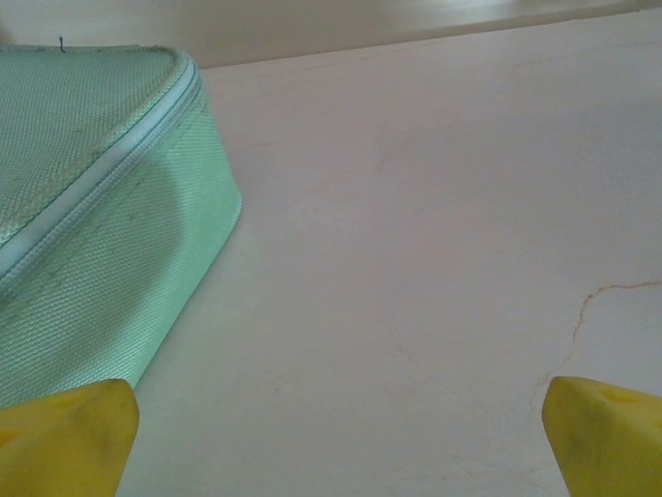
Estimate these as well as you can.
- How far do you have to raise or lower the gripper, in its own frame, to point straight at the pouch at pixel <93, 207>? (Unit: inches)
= up 1.0
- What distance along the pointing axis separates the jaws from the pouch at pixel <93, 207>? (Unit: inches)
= 2.2
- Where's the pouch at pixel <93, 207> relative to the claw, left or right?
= left
